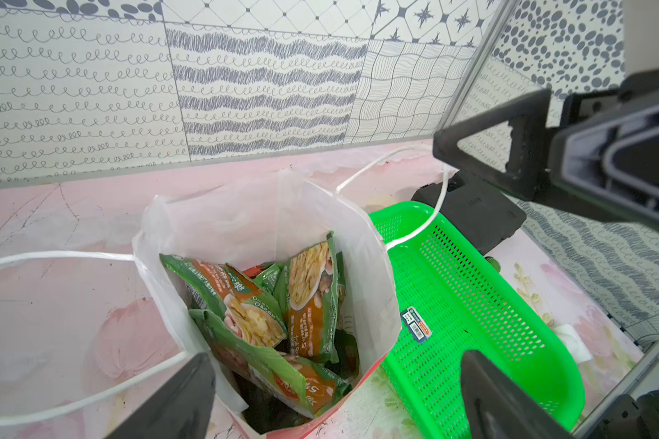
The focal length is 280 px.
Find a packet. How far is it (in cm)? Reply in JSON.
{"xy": [300, 382], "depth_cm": 16.5}
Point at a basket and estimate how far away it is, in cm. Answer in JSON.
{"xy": [475, 313], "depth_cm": 51.0}
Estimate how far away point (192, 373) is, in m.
0.083
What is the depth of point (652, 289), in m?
0.593
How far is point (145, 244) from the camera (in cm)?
22.2
